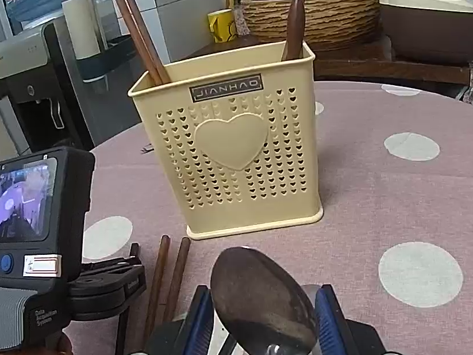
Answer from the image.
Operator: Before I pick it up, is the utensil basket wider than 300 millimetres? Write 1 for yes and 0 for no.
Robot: 0
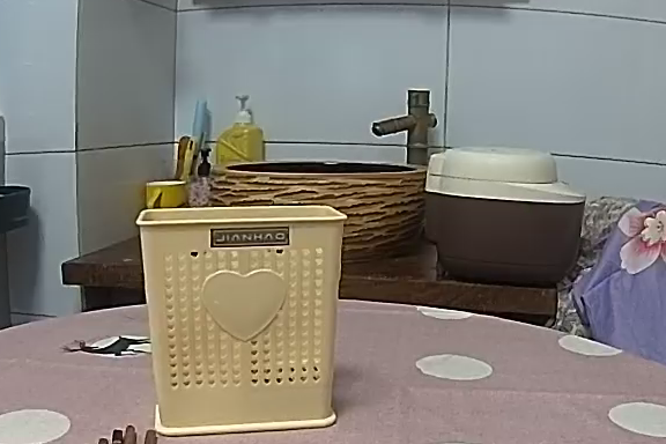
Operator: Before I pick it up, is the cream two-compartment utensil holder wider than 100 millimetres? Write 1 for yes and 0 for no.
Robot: 1
